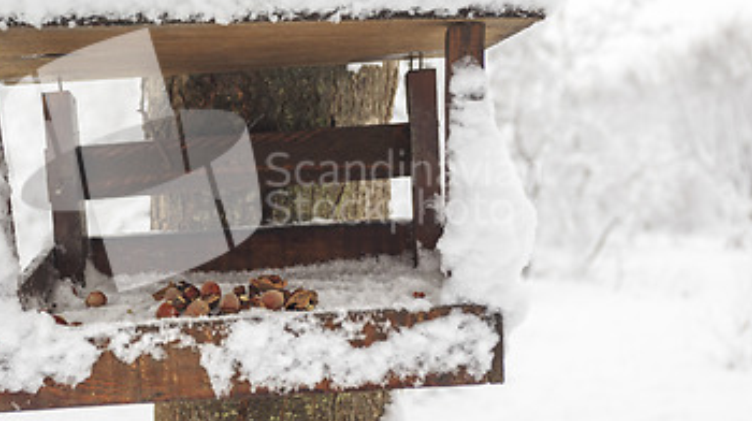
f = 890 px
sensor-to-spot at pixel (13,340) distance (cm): 60
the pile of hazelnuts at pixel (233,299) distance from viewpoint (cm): 68
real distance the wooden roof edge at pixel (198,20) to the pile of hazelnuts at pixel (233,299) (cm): 22
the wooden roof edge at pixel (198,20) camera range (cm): 58
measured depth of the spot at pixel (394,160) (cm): 82
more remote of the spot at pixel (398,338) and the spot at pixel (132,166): spot at pixel (132,166)
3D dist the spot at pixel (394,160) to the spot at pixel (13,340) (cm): 38
